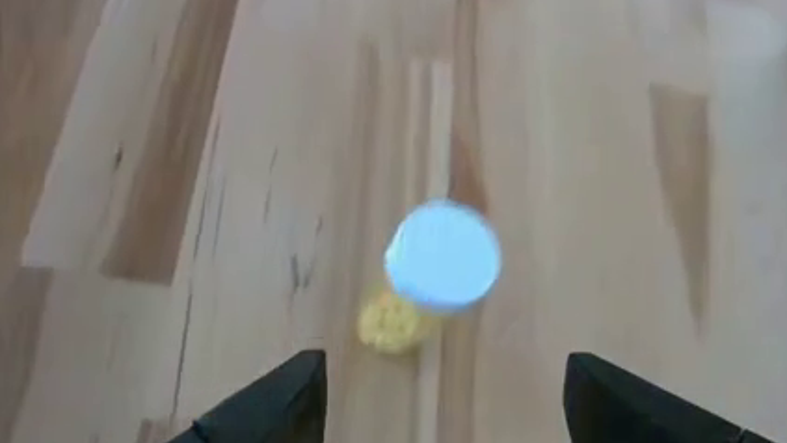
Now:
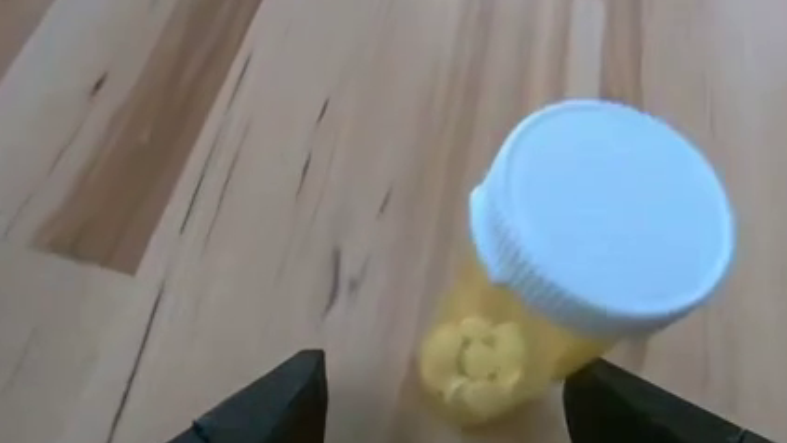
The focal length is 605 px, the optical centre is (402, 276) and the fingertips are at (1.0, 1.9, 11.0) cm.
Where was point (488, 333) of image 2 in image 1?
[396, 304]
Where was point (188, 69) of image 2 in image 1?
[177, 142]
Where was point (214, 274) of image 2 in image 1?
[221, 282]
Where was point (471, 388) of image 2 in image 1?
[389, 336]
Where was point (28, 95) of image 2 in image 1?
[73, 171]
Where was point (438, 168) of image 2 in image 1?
[352, 196]
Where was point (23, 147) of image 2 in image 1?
[79, 209]
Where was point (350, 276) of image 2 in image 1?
[304, 273]
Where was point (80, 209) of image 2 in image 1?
[127, 246]
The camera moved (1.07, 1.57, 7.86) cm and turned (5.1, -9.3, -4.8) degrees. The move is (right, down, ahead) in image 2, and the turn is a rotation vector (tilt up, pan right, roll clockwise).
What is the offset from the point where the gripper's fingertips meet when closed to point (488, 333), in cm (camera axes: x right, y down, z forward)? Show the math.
Match in image 1: (396, 304)
Lens distortion: small
Without the rotation = (396, 304) rotated by (-5.1, 9.3, 4.8) degrees = (491, 363)
Disparity in y = 363 - 333 = 30 px
Pixels from centre = 363 - 276 = 87 px
Depth = (focal length * move down - pixels from centre * move ahead) / disparity = (605 * 1.57 - 87 * 7.86) / 30 = (949.85 - 683.82) / 30 = 266.03 / 30 = 8.9 cm
Right of the camera = (x - centre x) * depth / focal length = (488 - 402) * 8.9 / 605 = 1.3 cm
Down from the camera = (y - centre y) * depth / focal length = (333 - 276) * 8.9 / 605 = 0.8 cm
From the fingertips = (right, down, depth) - fingertips = (1.3, 0.8, 8.9) - (1.0, 1.9, 11.0) = (0.3, -1.1, -2.1) cm
Between the fingers? maybe
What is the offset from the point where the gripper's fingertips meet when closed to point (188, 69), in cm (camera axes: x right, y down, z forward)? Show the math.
Match in image 1: (177, 142)
Lens distortion: small
Without the rotation = (177, 142) rotated by (-5.1, 9.3, 4.8) degrees = (295, 189)
Disparity in y = 189 - 69 = 120 px
Pixels from centre = 189 - 276 = -87 px
Depth = (focal length * move down - pixels from centre * move ahead) / disparity = (605 * 1.57 - (-87) * 7.86) / 120 = (949.85 - (-683.82)) / 120 = 1633.67 / 120 = 13.6 cm
Right of the camera = (x - centre x) * depth / focal length = (188 - 402) * 13.6 / 605 = -4.8 cm
Down from the camera = (y - centre y) * depth / focal length = (69 - 276) * 13.6 / 605 = -4.7 cm
From the fingertips = (right, down, depth) - fingertips = (-4.8, -4.7, 13.6) - (1.0, 1.9, 11.0) = (-5.8, -6.6, 2.6) cm
Between the fingers? no
